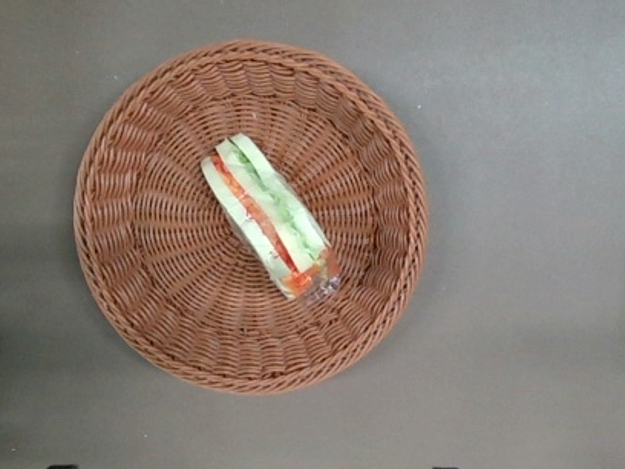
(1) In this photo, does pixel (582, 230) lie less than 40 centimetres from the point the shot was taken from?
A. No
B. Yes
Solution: A
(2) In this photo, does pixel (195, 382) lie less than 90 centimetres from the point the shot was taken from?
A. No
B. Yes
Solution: B
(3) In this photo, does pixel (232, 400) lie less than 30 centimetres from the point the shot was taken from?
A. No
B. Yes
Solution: A
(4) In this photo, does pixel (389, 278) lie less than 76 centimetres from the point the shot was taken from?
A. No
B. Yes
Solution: B
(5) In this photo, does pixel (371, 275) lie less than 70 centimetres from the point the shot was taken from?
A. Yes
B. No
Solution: A
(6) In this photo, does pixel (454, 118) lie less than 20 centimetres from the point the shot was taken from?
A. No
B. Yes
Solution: A
